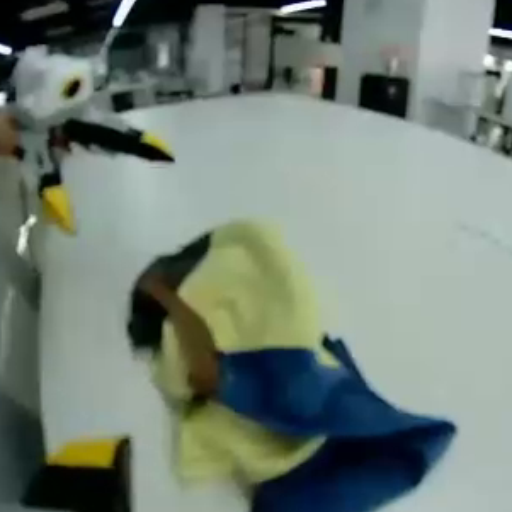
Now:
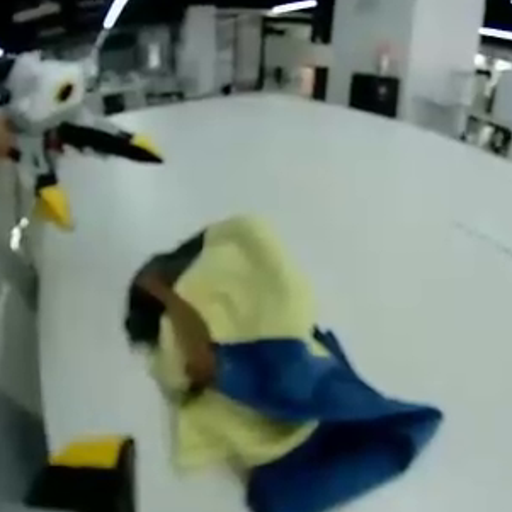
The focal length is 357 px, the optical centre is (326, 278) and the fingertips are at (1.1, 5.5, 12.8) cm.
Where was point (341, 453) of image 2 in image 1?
[349, 467]
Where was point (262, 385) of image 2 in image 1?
[267, 397]
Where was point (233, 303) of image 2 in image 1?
[239, 310]
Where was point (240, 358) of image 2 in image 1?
[244, 368]
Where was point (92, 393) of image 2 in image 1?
[93, 399]
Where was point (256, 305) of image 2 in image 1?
[262, 312]
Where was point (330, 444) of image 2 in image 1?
[339, 459]
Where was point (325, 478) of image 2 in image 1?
[333, 494]
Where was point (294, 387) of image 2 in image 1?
[302, 399]
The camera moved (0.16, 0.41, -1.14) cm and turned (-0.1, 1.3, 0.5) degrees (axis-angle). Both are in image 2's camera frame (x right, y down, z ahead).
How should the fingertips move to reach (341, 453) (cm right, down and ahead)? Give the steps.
Match in image 1: (349, 467)
Lens distortion: too large to triangulate
Estimated depth ≈ 20.8 cm
Right of the camera ≈ 0.9 cm
Down from the camera ≈ 11.1 cm
From the fingertips = (right, down, depth) - fingertips = (0.9, 11.1, 20.8) - (1.1, 5.5, 12.8) = (-0.2, 5.6, 8.0) cm
Between the fingers? no
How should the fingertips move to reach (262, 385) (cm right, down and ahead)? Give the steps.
Match in image 1: (267, 397)
Lens distortion: too large to triangulate
Estimated depth ≈ 20.0 cm
Right of the camera ≈ -3.7 cm
Down from the camera ≈ 6.2 cm
From the fingertips = (right, down, depth) - fingertips = (-3.7, 6.2, 20.0) - (1.1, 5.5, 12.8) = (-4.8, 0.7, 7.2) cm
Between the fingers? no
